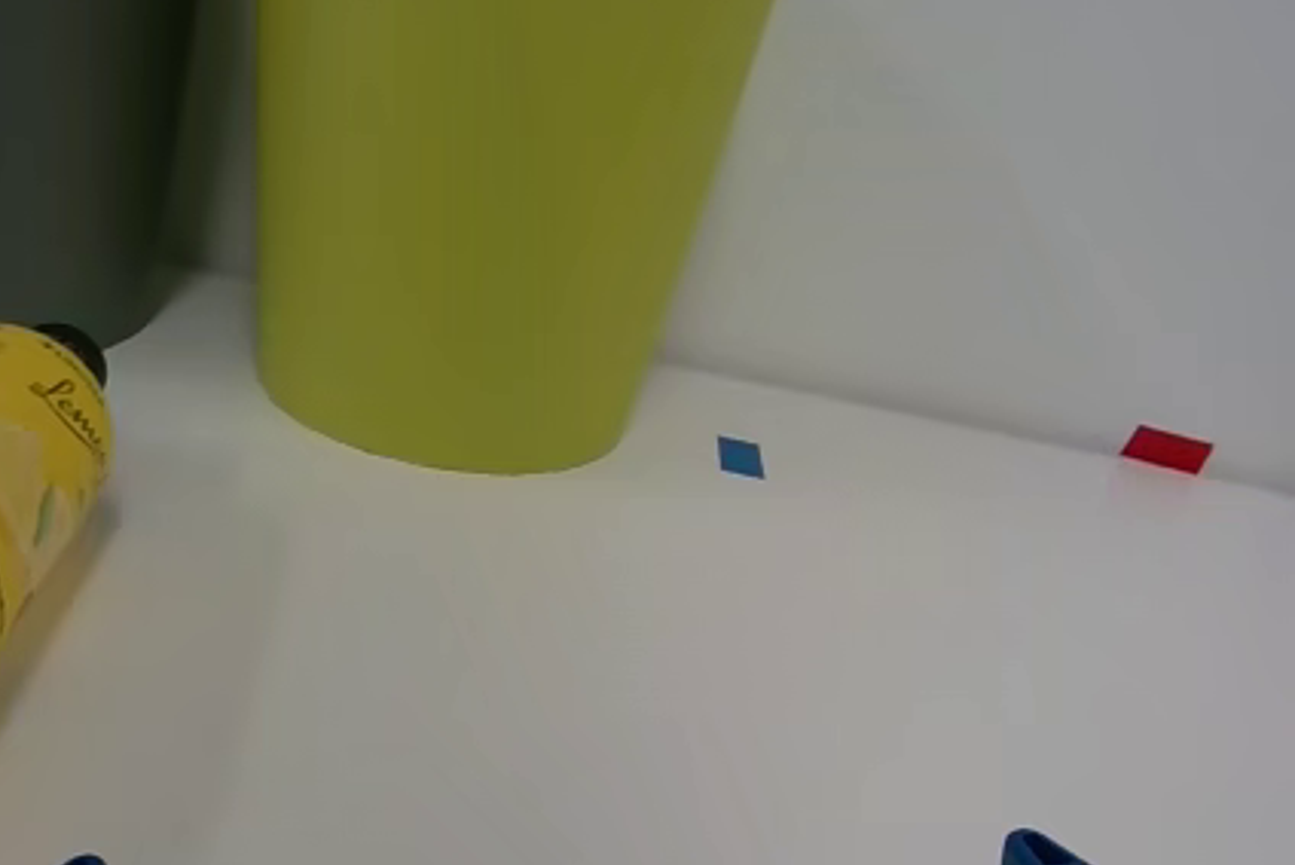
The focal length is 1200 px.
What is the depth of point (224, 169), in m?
0.565
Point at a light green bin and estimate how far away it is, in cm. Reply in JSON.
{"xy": [499, 71], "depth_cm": 37.2}
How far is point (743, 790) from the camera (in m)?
0.314
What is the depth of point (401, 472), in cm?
43.8
